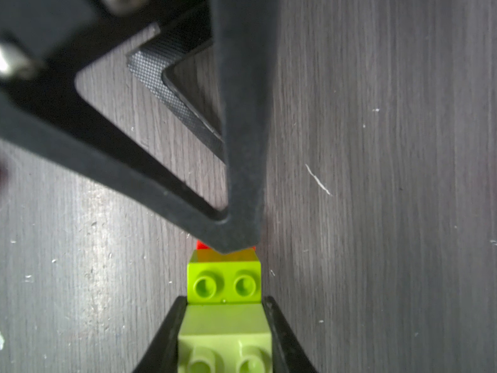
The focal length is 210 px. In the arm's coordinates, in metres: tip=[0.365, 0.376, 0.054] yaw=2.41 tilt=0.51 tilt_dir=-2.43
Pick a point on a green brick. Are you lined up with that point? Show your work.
Green brick: pixel (225, 338)
Going straight down, the gripper lands at: (233, 306)
Error right in the image ≈ -0.005 m
Error up in the image ≈ 0.001 m
Image right, in the arm's axes = (cos(yaw), sin(yaw)) = (cos(2.41), sin(2.41)) = (-0.744, 0.668)
Image up, in the arm's axes = (-sin(yaw), cos(yaw)) = (-0.668, -0.744)
Move = error right × image right + error up × image up = -0.005 × (-0.744, 0.668) + 0.001 × (-0.668, -0.744) = (0.003, -0.004) m
Goal = tip + move = (0.365, 0.376) + (0.003, -0.004) = (0.368, 0.372) m
Distance to move = √(0.003² + (-0.004)²) = 0.005 m
Lined up (within 0.02 m)? 0.005 < 0.02, so yes
